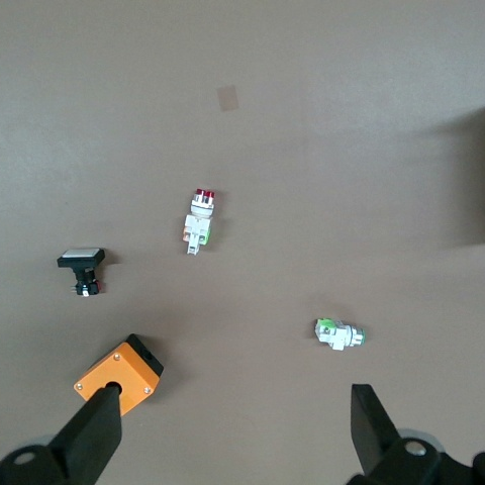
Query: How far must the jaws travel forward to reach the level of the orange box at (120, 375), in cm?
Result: Close to 32.0cm.
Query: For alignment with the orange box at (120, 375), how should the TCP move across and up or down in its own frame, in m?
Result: Move the gripper 0.171m left and 0.129m down.
